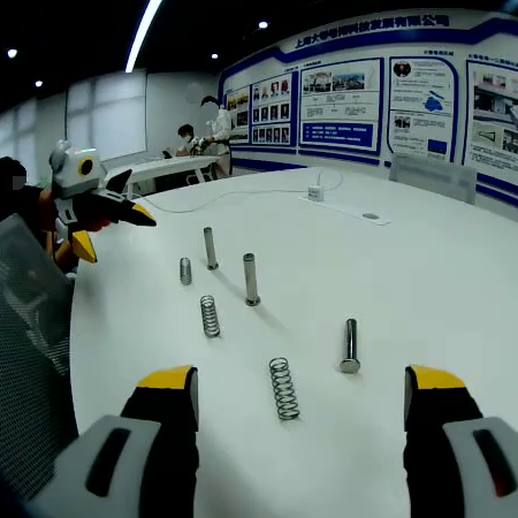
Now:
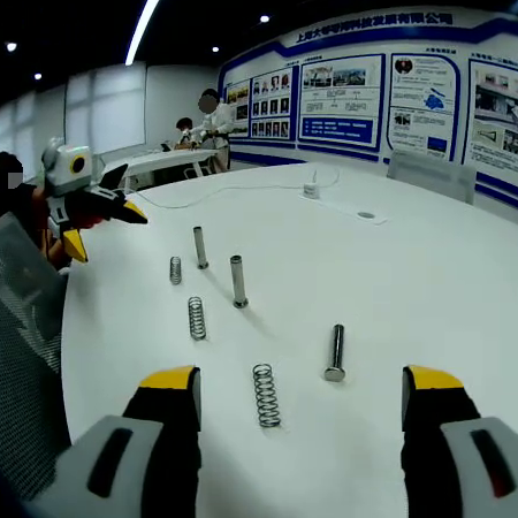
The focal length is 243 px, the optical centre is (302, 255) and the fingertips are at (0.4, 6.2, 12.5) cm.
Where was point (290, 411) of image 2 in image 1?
[308, 403]
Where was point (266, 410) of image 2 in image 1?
[284, 402]
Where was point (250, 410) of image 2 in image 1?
[267, 403]
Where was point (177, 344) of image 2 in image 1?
[185, 343]
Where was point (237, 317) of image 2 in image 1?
[250, 314]
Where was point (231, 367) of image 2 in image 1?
[245, 363]
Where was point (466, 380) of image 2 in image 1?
[468, 379]
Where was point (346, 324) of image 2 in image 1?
[358, 318]
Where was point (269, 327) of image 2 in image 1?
[282, 324]
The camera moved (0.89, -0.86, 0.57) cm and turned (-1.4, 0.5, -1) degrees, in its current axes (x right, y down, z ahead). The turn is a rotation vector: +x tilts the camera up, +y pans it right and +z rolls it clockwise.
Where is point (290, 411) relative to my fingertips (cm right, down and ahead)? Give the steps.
Match in image 1: (308, 403)
Lens distortion: too large to triangulate
Depth by eye ≈ 15.2 cm
Right of the camera ≈ -0.9 cm
Down from the camera ≈ 11.5 cm
From the fingertips = (right, down, depth) − fingertips = (-0.9, 11.5, 15.2) − (0.4, 6.2, 12.5) = (-1.3, 5.3, 2.7) cm
Between the fingers? no
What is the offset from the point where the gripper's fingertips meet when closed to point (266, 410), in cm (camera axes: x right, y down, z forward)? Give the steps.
Match in image 1: (284, 402)
Lens distortion: too large to triangulate
Depth by eye ≈ 15.0 cm
Right of the camera ≈ -2.7 cm
Down from the camera ≈ 11.3 cm
From the fingertips = (right, down, depth) − fingertips = (-2.7, 11.3, 15.0) − (0.4, 6.2, 12.5) = (-3.1, 5.1, 2.5) cm
Between the fingers? no
